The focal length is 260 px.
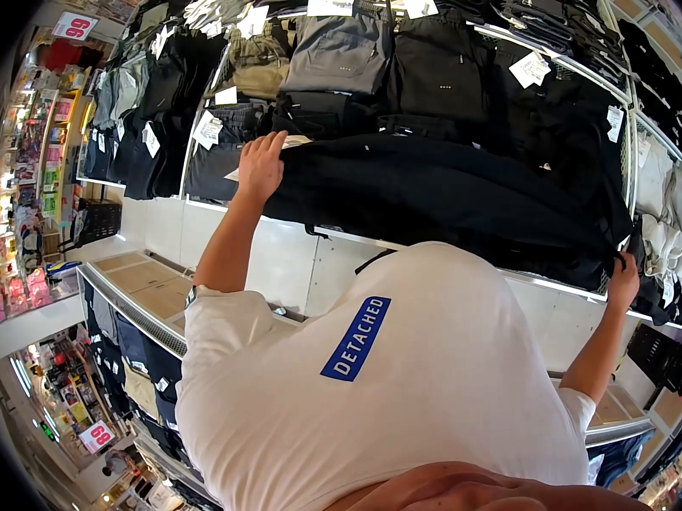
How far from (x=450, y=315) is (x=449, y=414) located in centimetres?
13.7

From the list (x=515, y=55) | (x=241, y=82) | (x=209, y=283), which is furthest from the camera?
(x=241, y=82)

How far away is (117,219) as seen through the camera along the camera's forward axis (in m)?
1.91

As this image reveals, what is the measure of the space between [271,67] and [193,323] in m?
0.80

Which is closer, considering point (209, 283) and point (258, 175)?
point (209, 283)

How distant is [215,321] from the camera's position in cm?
32.1

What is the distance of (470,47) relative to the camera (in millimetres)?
459

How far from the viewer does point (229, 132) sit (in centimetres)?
66.0

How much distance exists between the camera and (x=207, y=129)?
0.65 metres

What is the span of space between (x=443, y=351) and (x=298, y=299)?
1424 millimetres

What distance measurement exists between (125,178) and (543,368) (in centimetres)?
135.0

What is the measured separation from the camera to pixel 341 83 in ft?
1.81

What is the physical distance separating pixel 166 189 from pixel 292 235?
3.019 ft

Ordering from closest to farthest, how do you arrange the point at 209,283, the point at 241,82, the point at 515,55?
the point at 209,283
the point at 515,55
the point at 241,82

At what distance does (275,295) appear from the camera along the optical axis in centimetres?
171.2

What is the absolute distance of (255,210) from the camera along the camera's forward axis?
1.603 ft

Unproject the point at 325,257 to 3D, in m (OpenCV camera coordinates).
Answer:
(-0.093, 0.011, 1.543)

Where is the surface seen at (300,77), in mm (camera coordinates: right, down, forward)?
(-115, -462, 568)

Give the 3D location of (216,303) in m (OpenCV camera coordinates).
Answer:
(-0.184, 0.070, 0.351)

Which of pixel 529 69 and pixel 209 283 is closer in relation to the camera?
pixel 209 283

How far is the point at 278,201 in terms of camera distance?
0.62 m

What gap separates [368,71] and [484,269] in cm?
54.4

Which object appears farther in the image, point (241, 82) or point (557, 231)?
point (241, 82)
